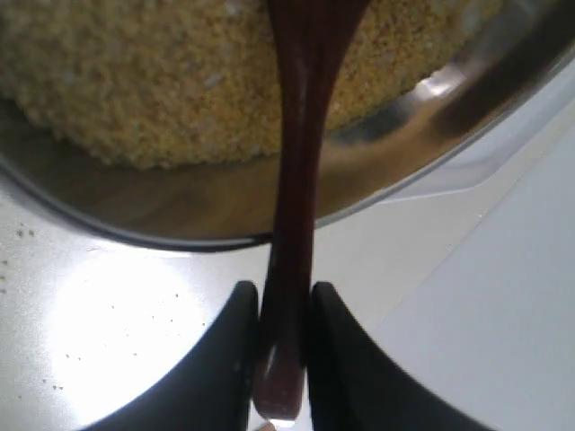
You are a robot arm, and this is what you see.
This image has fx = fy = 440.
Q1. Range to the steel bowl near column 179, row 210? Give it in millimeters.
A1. About 86 mm.

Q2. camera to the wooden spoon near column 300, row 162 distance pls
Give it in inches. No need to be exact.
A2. Looks like 4 in.

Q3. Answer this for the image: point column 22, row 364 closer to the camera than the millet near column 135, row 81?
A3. Nope

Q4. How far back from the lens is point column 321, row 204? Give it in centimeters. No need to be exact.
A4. I'd say 12 cm.

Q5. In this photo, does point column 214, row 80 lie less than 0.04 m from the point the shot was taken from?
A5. Nope

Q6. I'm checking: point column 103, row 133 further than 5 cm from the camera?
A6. Yep

